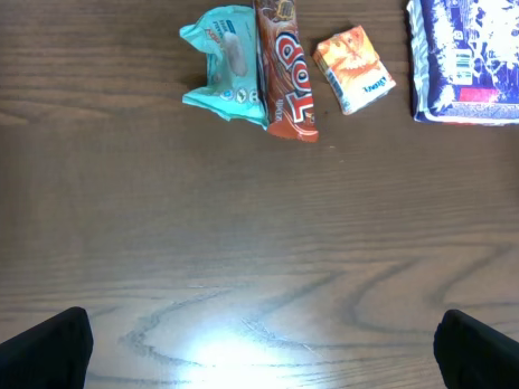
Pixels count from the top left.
required lateral move for the red-brown candy bar = right
hand lateral shift for the teal plastic packet (centimetres) = left: 3.5
the red-brown candy bar distance along gripper axis (centimetres) = 28.4
